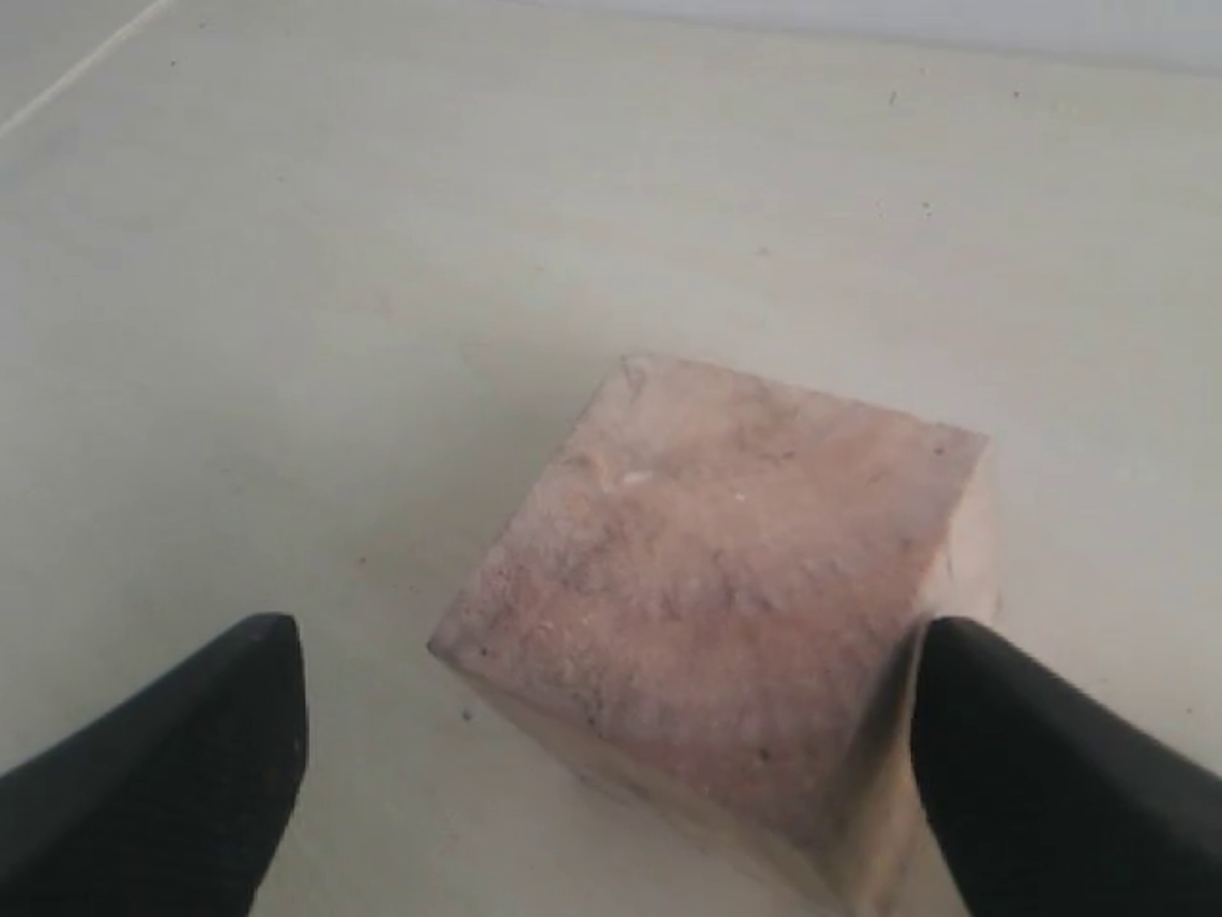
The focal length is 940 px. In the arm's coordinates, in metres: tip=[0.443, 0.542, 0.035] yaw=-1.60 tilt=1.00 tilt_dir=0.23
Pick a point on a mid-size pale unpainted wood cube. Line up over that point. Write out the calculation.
Mid-size pale unpainted wood cube: pixel (697, 606)
Going straight down, the gripper lands at: (603, 671)
Offset right in the image ≈ 0.013 m
Offset up in the image ≈ 0.007 m
Image right, in the arm's axes = (cos(yaw), sin(yaw)) = (cos(-1.60), sin(-1.60)) = (-0.029, -1.000)
Image up, in the arm's axes = (-sin(yaw), cos(yaw)) = (1.000, -0.029)
Move = offset right × image right + offset up × image up = 0.013 × (-0.029, -1.000) + 0.007 × (1.000, -0.029) = (0.007, -0.013) m
Target = tip + move = (0.443, 0.542) + (0.007, -0.013) = (0.450, 0.529) m
Distance to move = √(0.007² + (-0.013)²) = 0.015 m
Lined up to begin with (within 0.02 m)? 0.015 < 0.02, so yes
